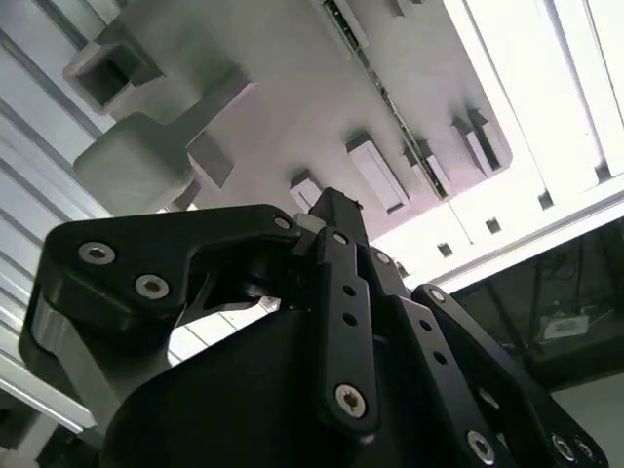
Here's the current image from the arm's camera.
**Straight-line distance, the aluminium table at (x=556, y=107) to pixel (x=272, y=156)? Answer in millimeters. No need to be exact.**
~188 mm.

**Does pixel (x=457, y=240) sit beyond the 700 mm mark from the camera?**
No.

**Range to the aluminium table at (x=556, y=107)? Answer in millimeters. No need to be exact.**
~247 mm.

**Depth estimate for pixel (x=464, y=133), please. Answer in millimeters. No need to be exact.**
~234 mm.

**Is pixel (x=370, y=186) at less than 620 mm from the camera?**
Yes.

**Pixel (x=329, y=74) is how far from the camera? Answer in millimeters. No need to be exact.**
~236 mm.

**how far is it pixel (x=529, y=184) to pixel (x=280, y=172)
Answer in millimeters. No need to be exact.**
~180 mm.

